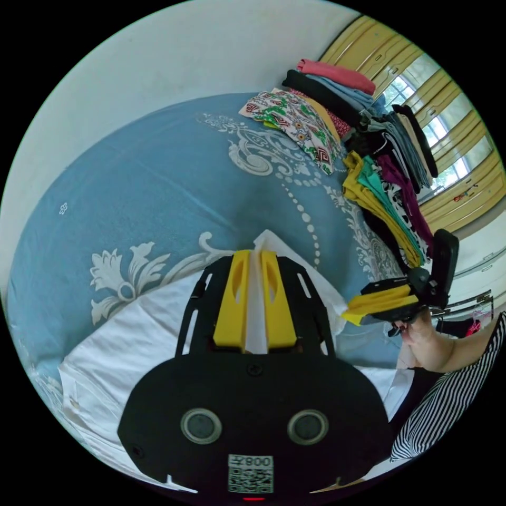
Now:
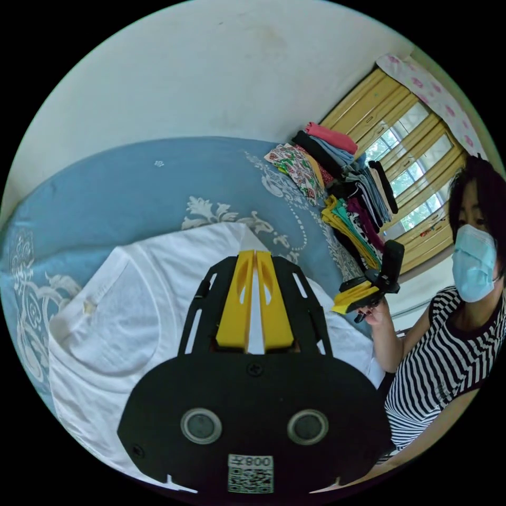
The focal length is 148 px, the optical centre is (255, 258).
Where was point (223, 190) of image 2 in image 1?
[143, 211]
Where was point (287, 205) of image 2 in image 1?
[282, 187]
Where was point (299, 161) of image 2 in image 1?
[296, 107]
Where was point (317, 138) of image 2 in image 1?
[317, 77]
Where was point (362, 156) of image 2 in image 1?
[380, 99]
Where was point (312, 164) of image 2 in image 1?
[318, 110]
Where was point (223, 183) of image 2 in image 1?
[145, 193]
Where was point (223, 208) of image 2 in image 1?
[141, 256]
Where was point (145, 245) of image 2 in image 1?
[73, 365]
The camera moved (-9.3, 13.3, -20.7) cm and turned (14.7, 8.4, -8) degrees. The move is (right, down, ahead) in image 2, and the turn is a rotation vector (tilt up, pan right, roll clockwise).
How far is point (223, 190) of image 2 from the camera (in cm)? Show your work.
Match in image 1: (143, 211)
Lens distortion: too large to triangulate
Depth by eye ≈ 36.8 cm
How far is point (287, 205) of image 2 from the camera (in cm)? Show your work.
Match in image 1: (282, 187)
Lens distortion: too large to triangulate
Depth by eye ≈ 51.1 cm
